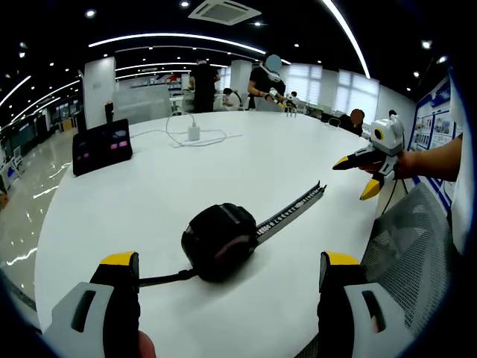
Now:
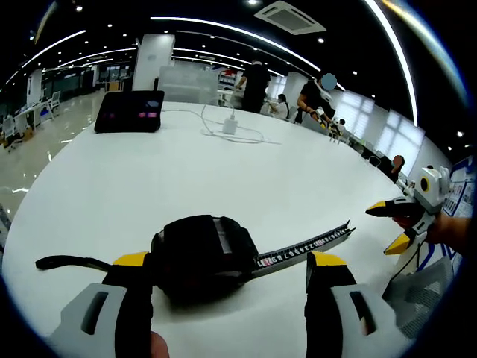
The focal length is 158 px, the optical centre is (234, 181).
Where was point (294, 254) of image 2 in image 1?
[281, 218]
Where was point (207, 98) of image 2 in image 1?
[161, 110]
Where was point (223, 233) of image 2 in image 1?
[230, 212]
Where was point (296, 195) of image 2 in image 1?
[269, 175]
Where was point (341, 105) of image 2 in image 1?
[290, 78]
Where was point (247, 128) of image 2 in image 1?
[210, 130]
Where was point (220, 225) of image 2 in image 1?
[225, 209]
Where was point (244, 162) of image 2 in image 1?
[217, 161]
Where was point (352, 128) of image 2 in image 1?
[306, 97]
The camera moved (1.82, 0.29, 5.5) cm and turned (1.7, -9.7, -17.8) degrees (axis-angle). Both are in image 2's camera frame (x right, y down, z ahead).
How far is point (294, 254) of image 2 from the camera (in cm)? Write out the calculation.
In image 1: (281, 218)
Lens distortion: too large to triangulate
Depth by eye ≈ 18.2 cm
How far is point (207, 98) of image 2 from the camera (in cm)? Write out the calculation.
In image 1: (161, 110)
Lens distortion: too large to triangulate
Depth by eye ≈ 107.3 cm
